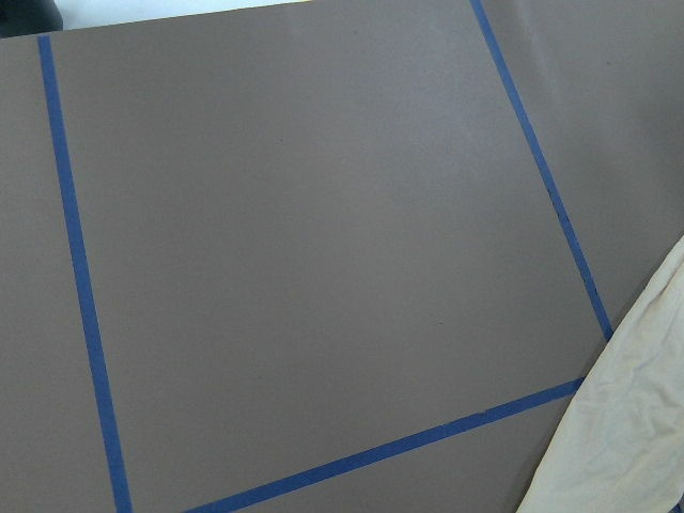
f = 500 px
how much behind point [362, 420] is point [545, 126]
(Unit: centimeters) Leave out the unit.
9.7

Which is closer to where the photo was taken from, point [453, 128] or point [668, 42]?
point [453, 128]

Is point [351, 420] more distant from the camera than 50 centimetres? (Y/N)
N.

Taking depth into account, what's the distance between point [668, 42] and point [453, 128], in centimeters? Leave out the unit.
28.1

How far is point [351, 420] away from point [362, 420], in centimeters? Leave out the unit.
0.9

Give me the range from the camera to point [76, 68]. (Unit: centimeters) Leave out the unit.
41.1

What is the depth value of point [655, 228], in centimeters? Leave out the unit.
46.3

